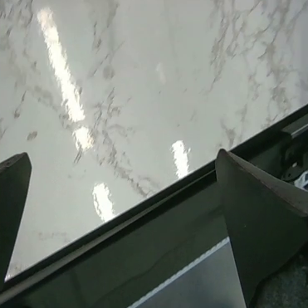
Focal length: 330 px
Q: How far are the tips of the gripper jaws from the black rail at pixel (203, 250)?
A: 39.4 centimetres
